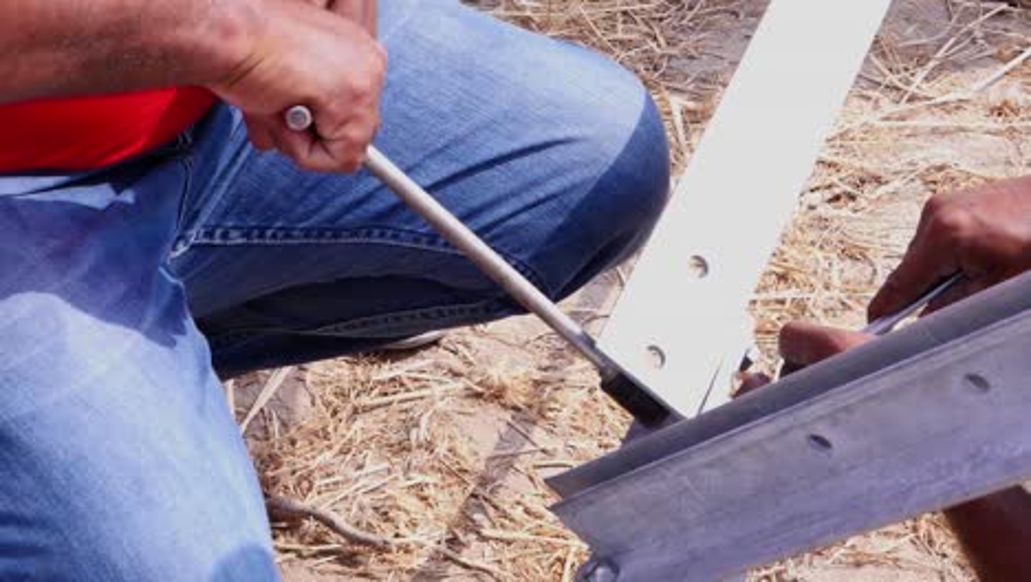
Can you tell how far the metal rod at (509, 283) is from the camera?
I'd say 210.5 cm.
